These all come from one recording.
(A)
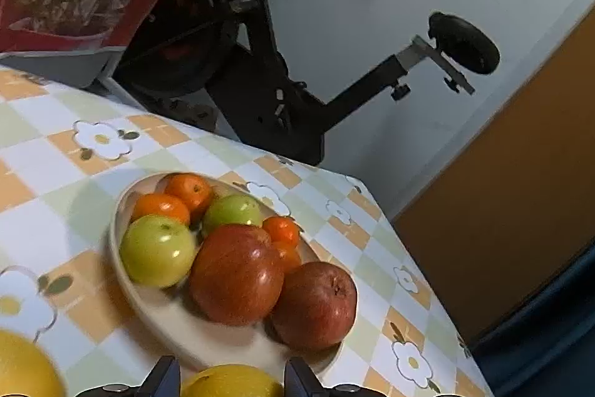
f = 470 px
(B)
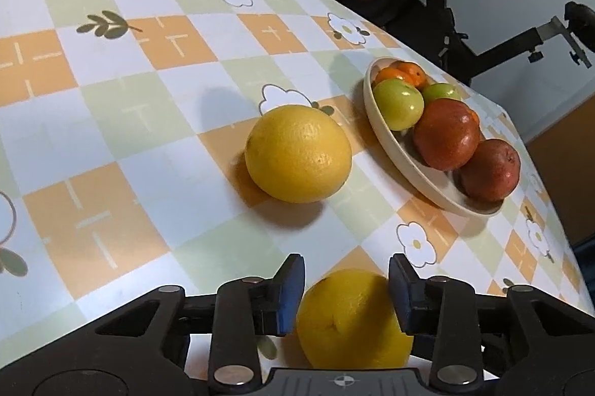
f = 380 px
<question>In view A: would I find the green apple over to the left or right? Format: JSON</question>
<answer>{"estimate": "left"}</answer>
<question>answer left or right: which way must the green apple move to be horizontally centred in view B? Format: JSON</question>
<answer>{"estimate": "left"}</answer>
